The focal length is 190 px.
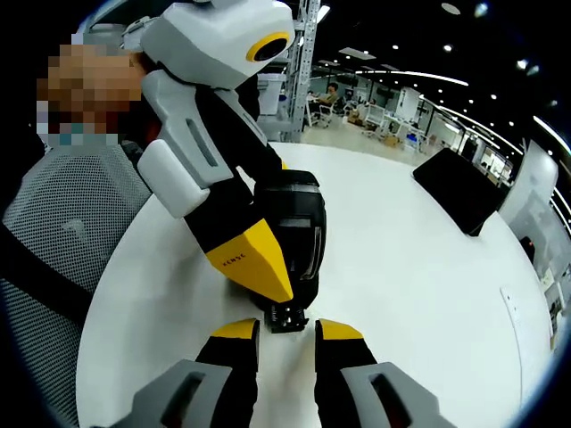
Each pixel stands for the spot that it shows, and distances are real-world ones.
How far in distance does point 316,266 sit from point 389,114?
502.8 cm

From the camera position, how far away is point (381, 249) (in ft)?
0.671

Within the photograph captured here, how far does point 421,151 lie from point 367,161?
467.3 cm

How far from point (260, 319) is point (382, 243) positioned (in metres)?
0.166

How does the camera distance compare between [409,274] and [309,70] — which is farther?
[309,70]

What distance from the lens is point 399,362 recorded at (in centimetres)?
10.8

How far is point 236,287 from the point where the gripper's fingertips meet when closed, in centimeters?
5.7

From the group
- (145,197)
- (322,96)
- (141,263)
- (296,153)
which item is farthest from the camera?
(322,96)

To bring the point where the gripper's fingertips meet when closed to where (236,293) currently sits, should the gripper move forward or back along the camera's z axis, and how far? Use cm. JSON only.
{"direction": "forward", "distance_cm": 2.4}

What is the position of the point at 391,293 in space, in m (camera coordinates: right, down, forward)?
(0.103, 0.068, 0.161)

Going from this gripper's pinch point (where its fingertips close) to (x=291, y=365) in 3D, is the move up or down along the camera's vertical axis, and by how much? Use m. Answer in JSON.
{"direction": "down", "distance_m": 0.038}

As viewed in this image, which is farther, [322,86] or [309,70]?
[322,86]

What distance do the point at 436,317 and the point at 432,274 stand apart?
0.062m

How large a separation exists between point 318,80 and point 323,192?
560.5cm

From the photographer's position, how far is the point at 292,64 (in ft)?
3.379

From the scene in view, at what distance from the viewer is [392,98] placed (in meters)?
4.027

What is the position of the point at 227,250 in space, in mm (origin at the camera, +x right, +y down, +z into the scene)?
(-26, 10, 78)

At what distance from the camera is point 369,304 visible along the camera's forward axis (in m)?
0.151

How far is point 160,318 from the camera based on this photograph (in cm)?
11.7

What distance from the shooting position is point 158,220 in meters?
0.200

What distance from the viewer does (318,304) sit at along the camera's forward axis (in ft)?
0.490

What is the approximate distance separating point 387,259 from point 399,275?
23 mm

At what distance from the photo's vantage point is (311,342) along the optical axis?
12.4 cm

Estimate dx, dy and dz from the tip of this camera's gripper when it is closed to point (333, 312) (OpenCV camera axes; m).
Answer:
(0.034, 0.011, 0.019)

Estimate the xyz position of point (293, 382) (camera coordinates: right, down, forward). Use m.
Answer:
(0.004, 0.109, 0.100)

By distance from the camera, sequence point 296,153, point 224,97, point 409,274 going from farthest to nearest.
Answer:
point 296,153, point 409,274, point 224,97

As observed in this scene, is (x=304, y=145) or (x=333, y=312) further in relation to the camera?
(x=304, y=145)
